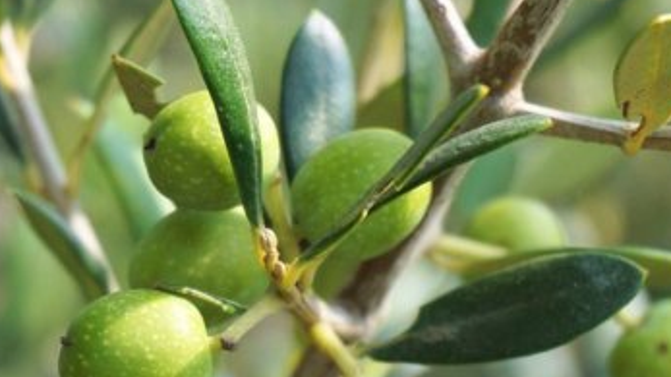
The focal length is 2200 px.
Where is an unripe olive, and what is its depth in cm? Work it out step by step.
Position in the image: (138, 356)
Opposite edges: (60, 360), (211, 352)
Size in the image = sqrt((211 - 60)**2 + (360 - 352)**2) = 151 px
Physical size ~ 1.8 cm
Distance from the camera = focal length * physical size / size in the image = 2200 * 1.8 / 151 = 26.2 cm
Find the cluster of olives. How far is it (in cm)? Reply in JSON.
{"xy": [215, 258], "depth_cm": 28.0}
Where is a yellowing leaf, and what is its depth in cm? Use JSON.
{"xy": [656, 74], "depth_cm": 27.1}
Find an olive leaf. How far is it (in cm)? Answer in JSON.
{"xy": [217, 62], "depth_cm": 26.0}
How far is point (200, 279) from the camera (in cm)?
28.0
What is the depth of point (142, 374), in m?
0.26
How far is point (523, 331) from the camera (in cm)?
28.5
